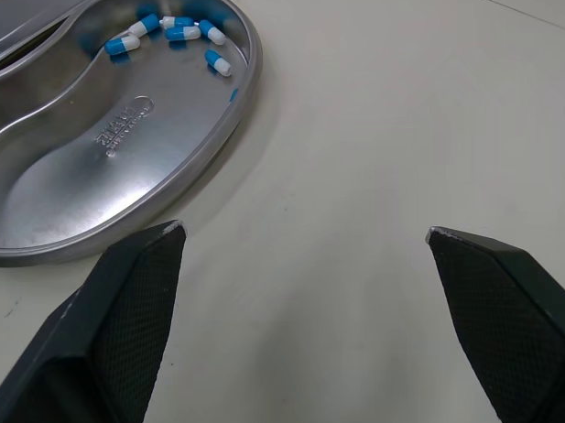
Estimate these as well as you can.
What's the distance to the spot at (299,281) from the camera position? In mm, please. Digits only.
149

The spot at (219,244) is how far from the camera? In mm, please. Digits only.
159

How far is the spot at (531,358) from me, looking through this camera? In mm, please. Digits only.
62

Check if the spot at (298,130) is closer to camera than the spot at (367,347). Answer yes or no.
no

Which of the spot at (27,178) or the spot at (131,35) is the shorter distance from the camera?
spot at (27,178)

how far is it the spot at (298,130) to the spot at (27,178)
In mm, please. Digits only.
136

Checking: how far is the spot at (531,358) from the spot at (131,35)? In mm, please. Digits only.
238

